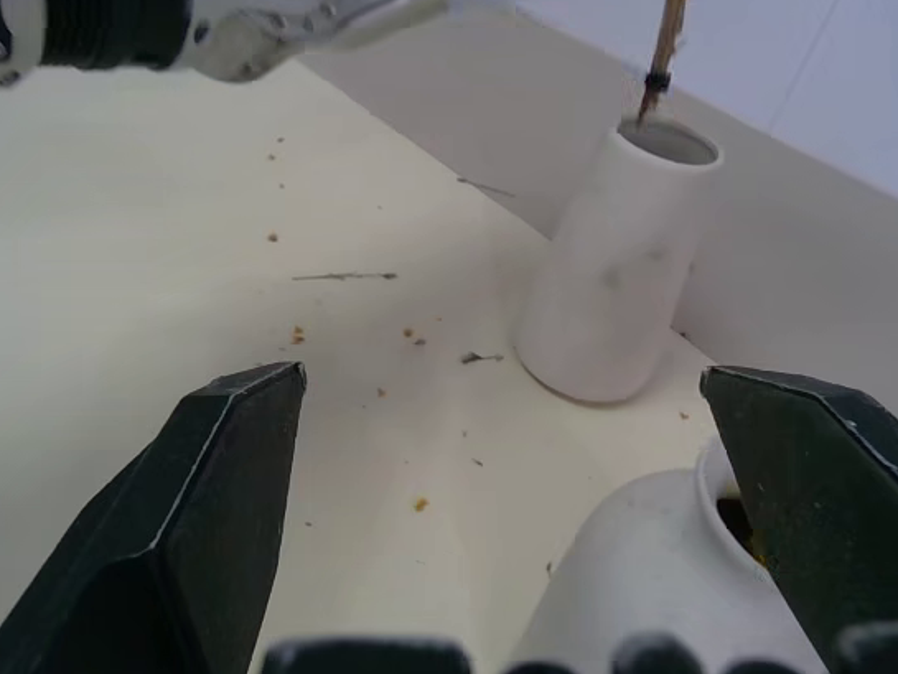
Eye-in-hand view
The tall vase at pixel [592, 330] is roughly 0.066m across.
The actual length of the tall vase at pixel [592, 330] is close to 0.145m.
